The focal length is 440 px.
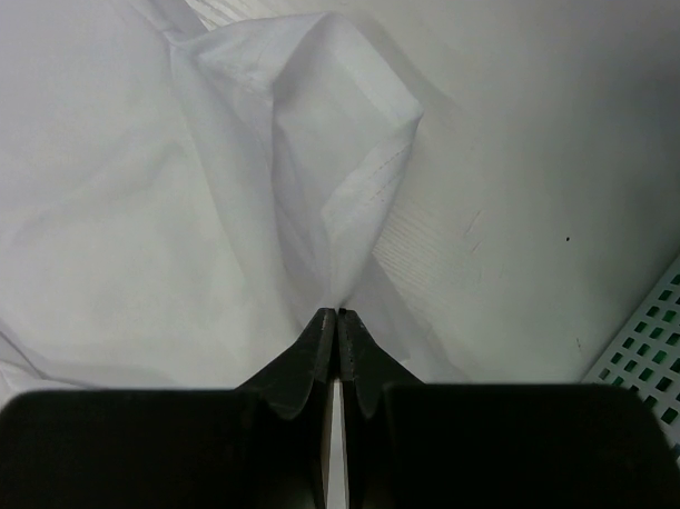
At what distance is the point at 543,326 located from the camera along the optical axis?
0.820 ft

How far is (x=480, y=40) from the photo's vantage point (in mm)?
215

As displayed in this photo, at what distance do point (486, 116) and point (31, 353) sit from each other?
25.8 centimetres

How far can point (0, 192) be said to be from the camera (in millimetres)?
199

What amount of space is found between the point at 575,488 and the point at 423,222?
0.205 meters

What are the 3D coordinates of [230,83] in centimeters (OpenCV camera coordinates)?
(-4.9, -7.7, 19.7)

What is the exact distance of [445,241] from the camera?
0.763 ft

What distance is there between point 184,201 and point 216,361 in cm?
8.4

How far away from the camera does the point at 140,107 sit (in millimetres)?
201

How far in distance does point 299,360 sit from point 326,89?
0.151m

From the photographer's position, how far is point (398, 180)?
0.219m

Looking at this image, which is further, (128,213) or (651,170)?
(651,170)

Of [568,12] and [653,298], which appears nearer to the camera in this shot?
[568,12]

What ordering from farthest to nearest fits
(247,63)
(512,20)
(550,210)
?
(550,210)
(512,20)
(247,63)

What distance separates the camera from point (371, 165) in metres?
0.214

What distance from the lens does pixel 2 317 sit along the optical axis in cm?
20.9

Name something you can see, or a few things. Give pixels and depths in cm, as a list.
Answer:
- white cloth (317, 192): 21.6 cm
- white slatted basket (659, 365): 20.5 cm

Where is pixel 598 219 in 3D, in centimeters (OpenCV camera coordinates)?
(14.3, -1.9, 24.2)
